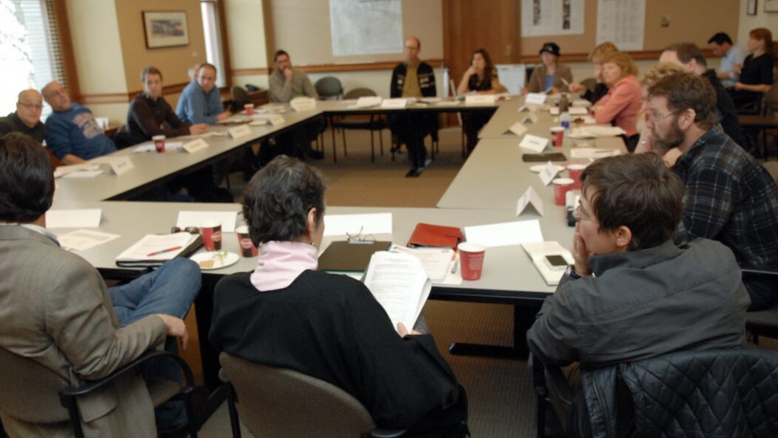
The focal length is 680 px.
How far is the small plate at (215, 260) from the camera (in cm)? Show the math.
Edge pixels: (190, 259), (239, 259)
Actual span ~ 17.1 cm
Span in pixels = 239 - 190 = 49 px
Distance = focal length * actual span / span in pixels = 680 * 17.1 / 49 = 237.3 cm
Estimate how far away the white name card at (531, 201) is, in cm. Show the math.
Edge pixels: (529, 186), (529, 212)
Actual span ~ 10.4 cm
Span in pixels = 212 - 186 = 26 px
Distance = focal length * actual span / span in pixels = 680 * 10.4 / 26 = 272.0 cm
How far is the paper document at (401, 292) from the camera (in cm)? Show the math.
Edge pixels: (397, 252), (397, 331)
Actual span ~ 22.6 cm
Span in pixels = 331 - 252 = 79 px
Distance = focal length * actual span / span in pixels = 680 * 22.6 / 79 = 194.5 cm
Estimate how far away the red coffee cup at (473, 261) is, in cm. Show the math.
Edge pixels: (471, 243), (471, 281)
Actual span ~ 11.5 cm
Span in pixels = 281 - 243 = 38 px
Distance = focal length * actual span / span in pixels = 680 * 11.5 / 38 = 205.8 cm
